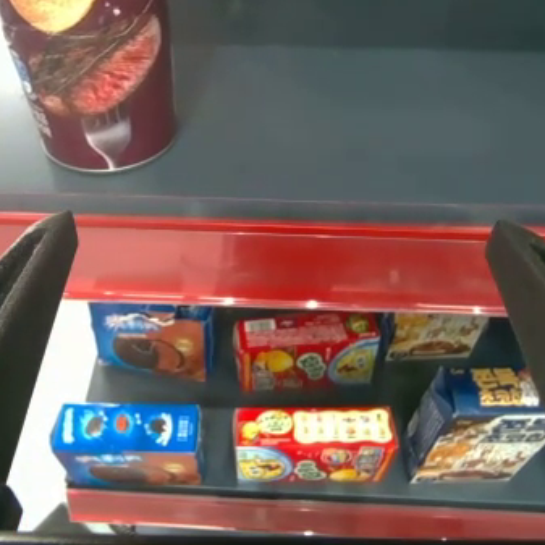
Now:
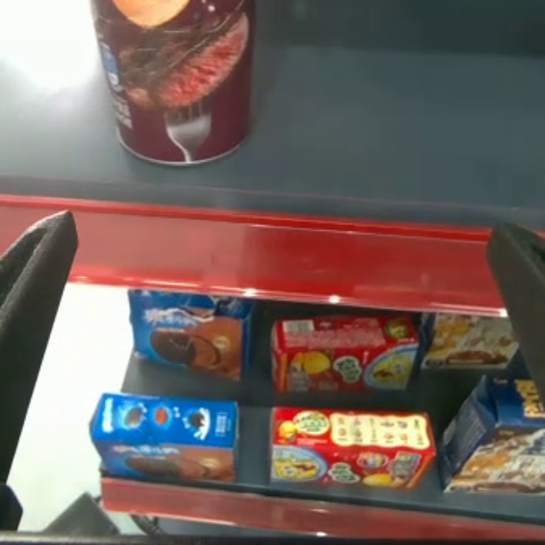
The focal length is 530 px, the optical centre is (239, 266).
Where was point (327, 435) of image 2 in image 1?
[290, 434]
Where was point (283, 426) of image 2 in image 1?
[246, 427]
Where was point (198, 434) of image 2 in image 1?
[160, 440]
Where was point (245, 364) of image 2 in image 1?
[209, 366]
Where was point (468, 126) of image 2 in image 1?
[396, 122]
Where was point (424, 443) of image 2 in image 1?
[386, 437]
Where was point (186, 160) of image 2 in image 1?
[109, 168]
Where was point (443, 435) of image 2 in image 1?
[408, 427]
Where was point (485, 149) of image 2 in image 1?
[413, 144]
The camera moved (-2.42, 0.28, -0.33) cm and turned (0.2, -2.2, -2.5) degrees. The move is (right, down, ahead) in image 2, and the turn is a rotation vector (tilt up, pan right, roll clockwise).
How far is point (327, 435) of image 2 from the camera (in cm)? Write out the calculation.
Same point in image 1: (290, 434)
Lens distortion: small
With the camera's turn undone = (290, 434) rotated by (-0.2, 2.2, 2.5) degrees = (303, 439)
Disparity in x = 303 - 327 = -24 px
Pixels from centre = 303 - 239 = 64 px
Depth = (focal length · move right - pixels from centre · move ahead) / disparity = (530 · (-2.42) - 64 · (-0.33)) / (-24) = (-1282.6 - (-21.12)) / (-24) = -1261.48 / (-24) = 52.6 cm
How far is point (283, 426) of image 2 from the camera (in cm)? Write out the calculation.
Same point in image 1: (246, 427)
Lens distortion: small
With the camera's turn undone = (246, 427) rotated by (-0.2, 2.2, 2.5) degrees = (259, 430)
Disparity in x = 259 - 283 = -24 px
Pixels from centre = 259 - 239 = 20 px
Depth = (focal length · move right - pixels from centre · move ahead) / disparity = (530 · (-2.42) - 20 · (-0.33)) / (-24) = (-1282.6 - (-6.6)) / (-24) = -1276 / (-24) = 53.2 cm
